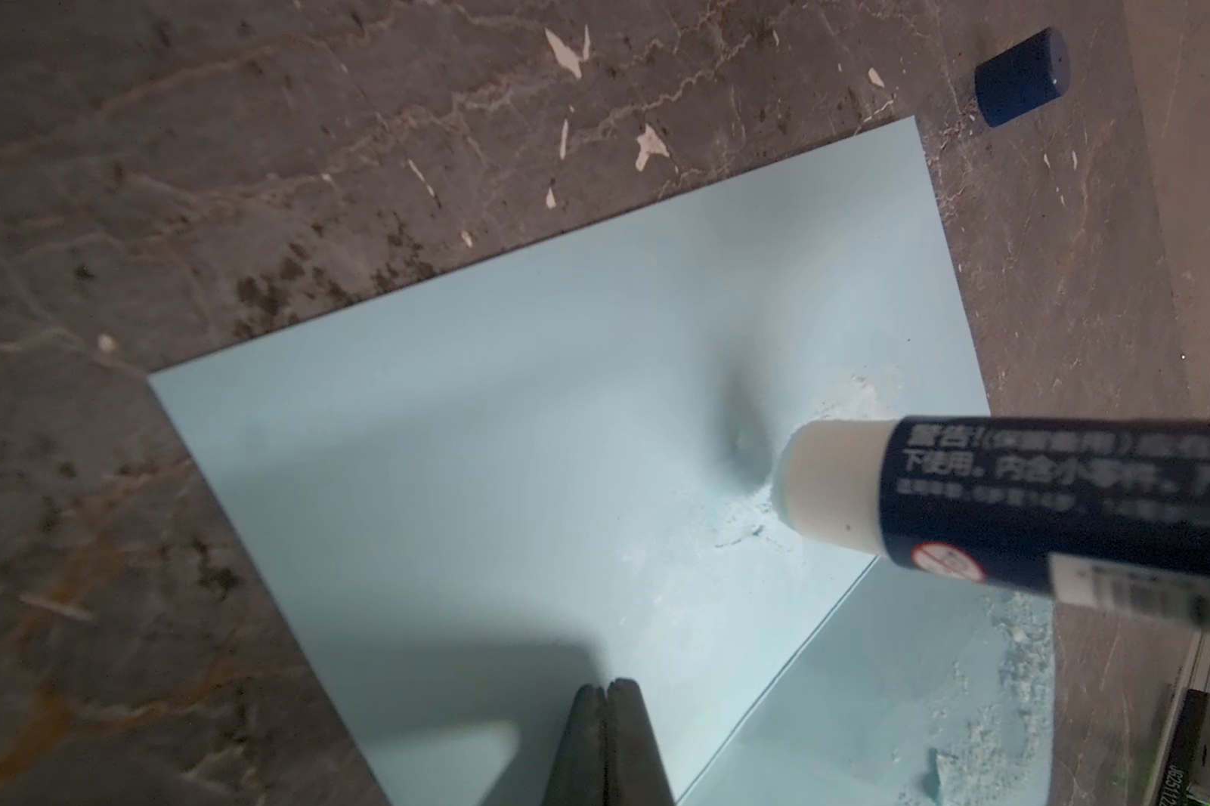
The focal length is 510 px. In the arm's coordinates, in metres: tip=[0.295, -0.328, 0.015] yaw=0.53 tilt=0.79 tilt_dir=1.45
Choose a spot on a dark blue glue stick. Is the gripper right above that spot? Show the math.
Dark blue glue stick: at (1104, 514)
Going straight down, the gripper lands at: (591, 713)
Gap right in the picture: about 0.035 m
Gap up in the picture: about 0.035 m
Picture right, in the arm's axes = (cos(yaw), sin(yaw)) = (cos(0.53), sin(0.53)) = (0.863, 0.506)
Picture up, in the arm's axes = (-sin(yaw), cos(yaw)) = (-0.506, 0.863)
Move = gap right * picture right + gap up * picture up = 0.035 * (0.863, 0.506) + 0.035 * (-0.506, 0.863) = (0.012, 0.048) m
New position = tip + move = (0.295, -0.328) + (0.012, 0.048) = (0.307, -0.280) m
Distance to move = sqrt(0.012^2 + 0.048^2) = 0.049 m
Lined up (within 0.02 m)? 0.049 >= 0.02, so no
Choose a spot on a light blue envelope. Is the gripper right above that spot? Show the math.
Light blue envelope: at (480, 455)
Going straight down, the gripper lands at: (591, 713)
Gap right in the picture: about -0.025 m
Gap up in the picture: about 0.045 m
Picture right, in the arm's axes = (cos(yaw), sin(yaw)) = (cos(0.53), sin(0.53)) = (0.863, 0.506)
Picture up, in the arm's axes = (-sin(yaw), cos(yaw)) = (-0.506, 0.863)
Move = gap right * picture right + gap up * picture up = -0.025 * (0.863, 0.506) + 0.045 * (-0.506, 0.863) = (-0.044, 0.026) m
New position = tip + move = (0.295, -0.328) + (-0.044, 0.026) = (0.251, -0.302) m
Distance to move = sqrt((-0.044)^2 + 0.026^2) = 0.051 m
Lined up (within 0.02 m)? 0.051 >= 0.02, so no
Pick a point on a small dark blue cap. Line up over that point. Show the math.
Small dark blue cap: at (1024, 77)
Going straight down, the gripper lands at: (591, 713)
Gap right in the picture: about 0.188 m
Gap up in the picture: about 0.196 m
Picture right, in the arm's axes = (cos(yaw), sin(yaw)) = (cos(0.53), sin(0.53)) = (0.863, 0.506)
Picture up, in the arm's axes = (-sin(yaw), cos(yaw)) = (-0.506, 0.863)
Move = gap right * picture right + gap up * picture up = 0.188 * (0.863, 0.506) + 0.196 * (-0.506, 0.863) = (0.063, 0.264) m
New position = tip + move = (0.295, -0.328) + (0.063, 0.264) = (0.358, -0.064) m
Distance to move = sqrt(0.063^2 + 0.264^2) = 0.271 m
Lined up to begin with (within 0.02 m)? 0.271 >= 0.02, so no
